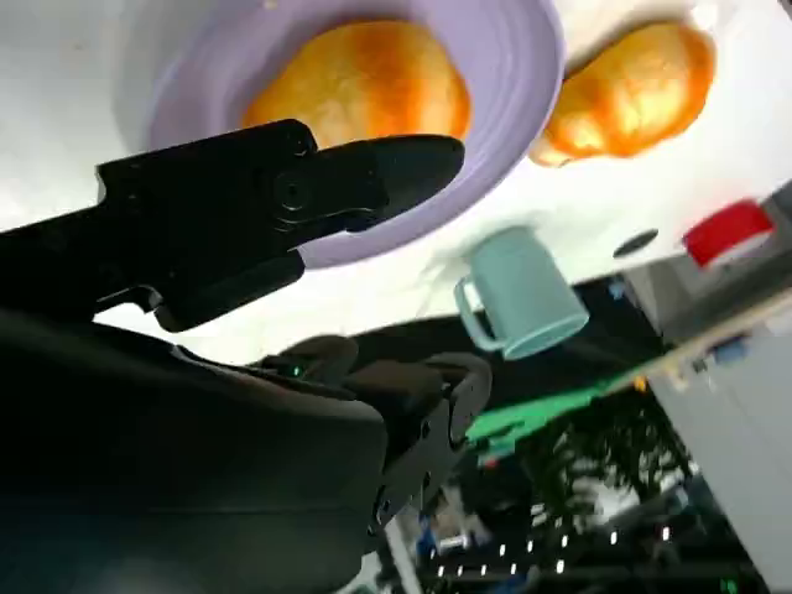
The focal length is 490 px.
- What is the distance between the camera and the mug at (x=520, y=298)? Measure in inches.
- 15.6 in.
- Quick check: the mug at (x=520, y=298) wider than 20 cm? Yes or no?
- No.
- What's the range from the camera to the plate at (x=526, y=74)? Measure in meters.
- 0.238 m.
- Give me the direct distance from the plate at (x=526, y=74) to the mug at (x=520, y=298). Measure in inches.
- 7.7 in.
